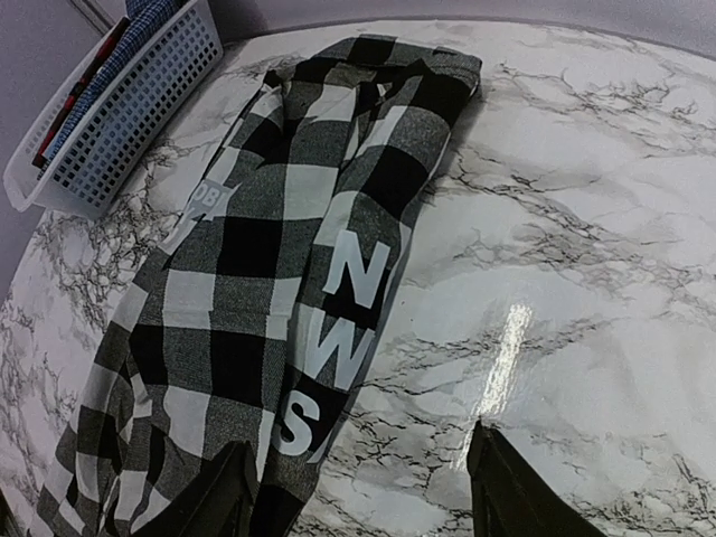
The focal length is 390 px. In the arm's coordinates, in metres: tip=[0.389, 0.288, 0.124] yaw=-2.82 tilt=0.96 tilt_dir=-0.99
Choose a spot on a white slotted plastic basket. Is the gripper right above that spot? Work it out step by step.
White slotted plastic basket: pixel (85, 173)
Going straight down, the gripper lands at: (424, 449)
Error right in the image ≈ -0.319 m
Error up in the image ≈ 0.251 m
Image right, in the arm's axes = (cos(yaw), sin(yaw)) = (cos(-2.82), sin(-2.82)) = (-0.949, -0.316)
Image up, in the arm's axes = (-sin(yaw), cos(yaw)) = (0.316, -0.949)
Move = error right * image right + error up * image up = -0.319 * (-0.949, -0.316) + 0.251 * (0.316, -0.949) = (0.382, -0.137) m
Target = tip + move = (0.389, 0.288) + (0.382, -0.137) = (0.771, 0.151) m
Distance to move = sqrt(0.382^2 + (-0.137)^2) = 0.406 m
Lined up (within 0.02 m)? 0.406 >= 0.02, so no
